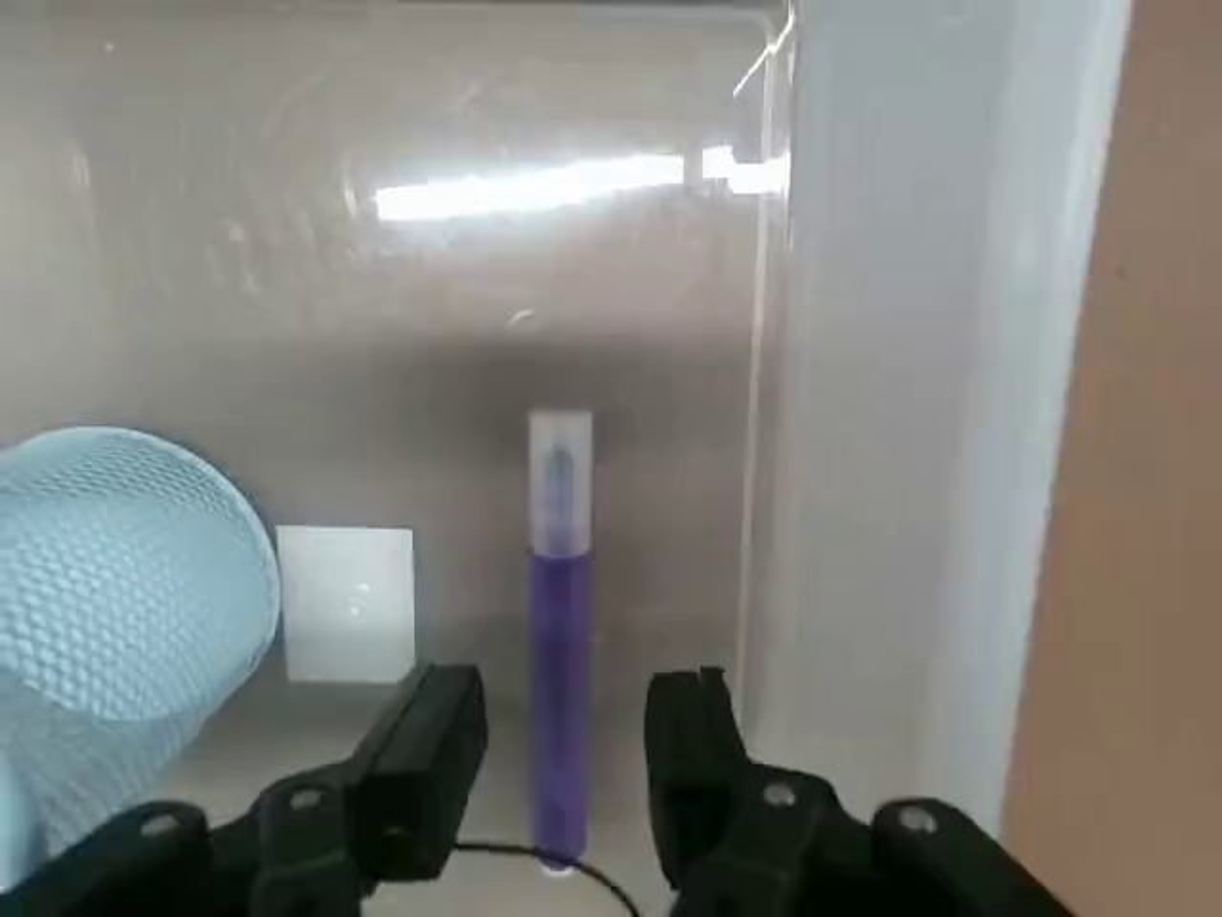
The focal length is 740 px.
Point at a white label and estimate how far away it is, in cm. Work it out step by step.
Location: (346, 604)
Edges: (283, 605), (413, 605)
Span in pixels = 413 - 283 = 130 px
Physical span ≈ 3.5 cm
Distance = focal length · physical span / span in pixels = 740 · 3.5 / 130 = 19.9 cm
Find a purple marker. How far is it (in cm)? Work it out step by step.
Location: (558, 652)
Edges: (531, 633), (590, 633)
Span in pixels = 590 - 531 = 59 px
Physical span ≈ 1.6 cm
Distance = focal length · physical span / span in pixels = 740 · 1.6 / 59 = 20.1 cm
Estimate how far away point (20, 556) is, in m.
0.125
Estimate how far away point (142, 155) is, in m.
0.171
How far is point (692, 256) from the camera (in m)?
0.183
